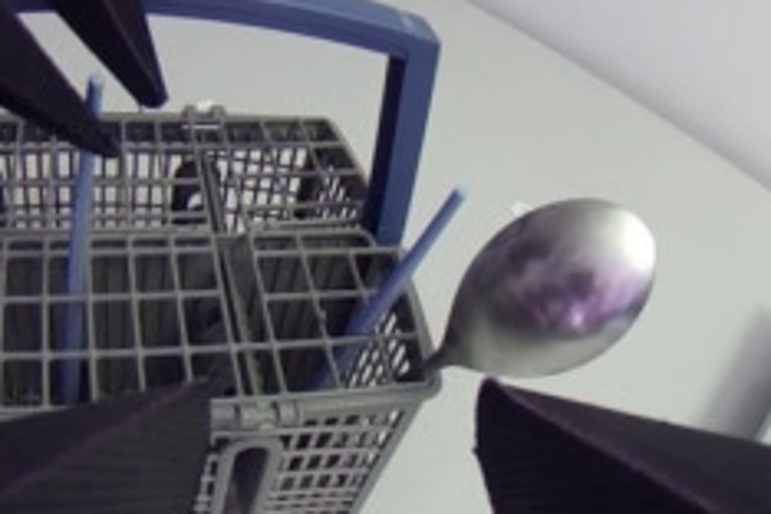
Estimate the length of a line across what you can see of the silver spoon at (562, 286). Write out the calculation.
True size ≈ 5.2 cm
Edge pixels: (459, 286), (650, 286)
Apparent size = 650 − 459 = 191 px
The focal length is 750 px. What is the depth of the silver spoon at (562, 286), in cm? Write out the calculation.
Distance from the camera = focal length × true size ÷ apparent size = 750 × 5.2 ÷ 191 = 20.4 cm
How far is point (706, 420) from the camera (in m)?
0.404
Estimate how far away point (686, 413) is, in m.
0.406
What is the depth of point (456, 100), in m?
0.617
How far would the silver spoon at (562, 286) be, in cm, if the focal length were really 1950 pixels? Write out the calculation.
Distance from the camera = focal length × true size ÷ apparent size = 1950 × 5.2 ÷ 191 = 53.1 cm
